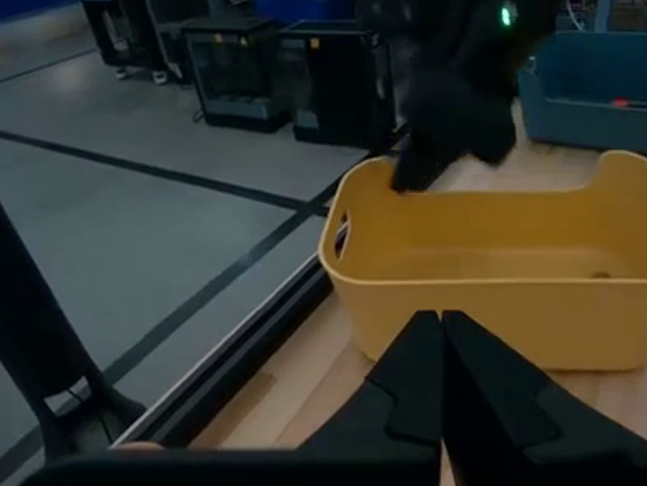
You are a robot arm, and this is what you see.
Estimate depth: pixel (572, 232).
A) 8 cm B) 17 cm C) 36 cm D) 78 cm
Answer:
C
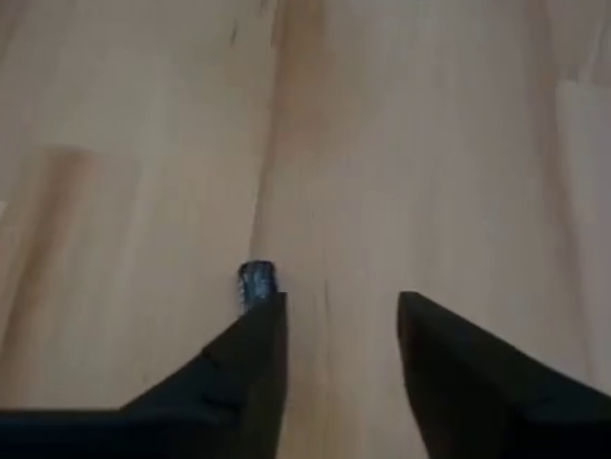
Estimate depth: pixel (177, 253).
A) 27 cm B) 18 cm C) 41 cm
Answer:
B
